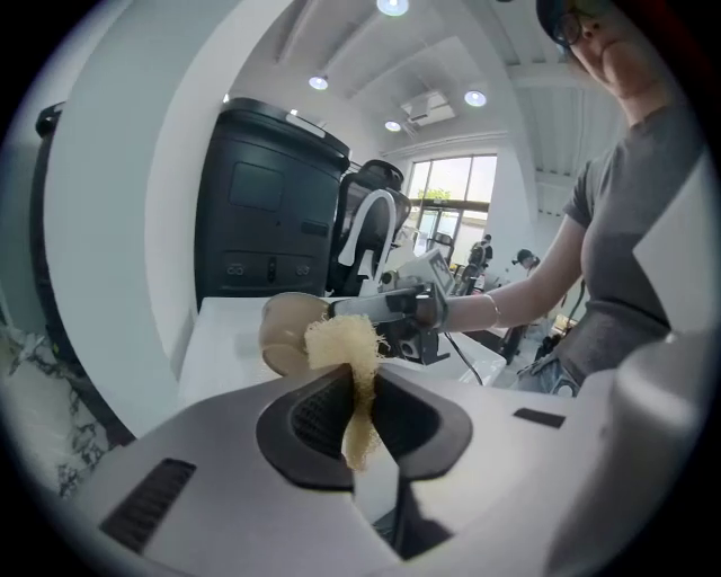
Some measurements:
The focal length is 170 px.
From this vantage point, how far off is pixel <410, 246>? Roughly 543 mm
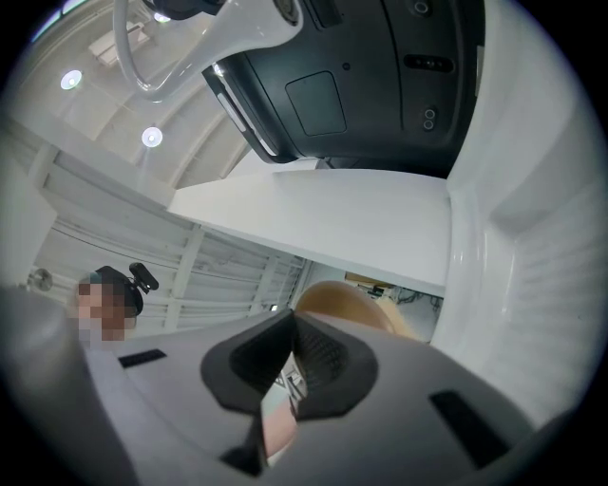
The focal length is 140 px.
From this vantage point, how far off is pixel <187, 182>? Roughly 3762 mm
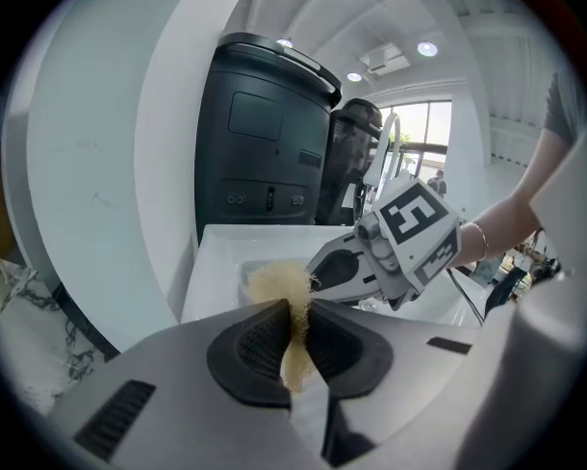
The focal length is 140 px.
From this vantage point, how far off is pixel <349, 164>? Roughly 749 mm
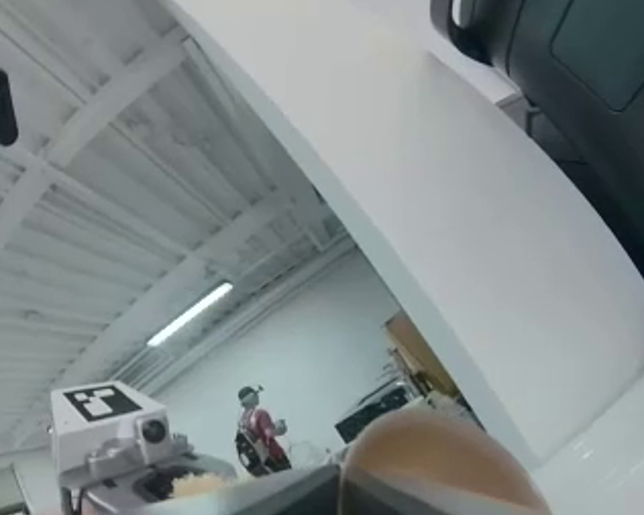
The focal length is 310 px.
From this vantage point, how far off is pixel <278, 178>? Roughly 2728 mm
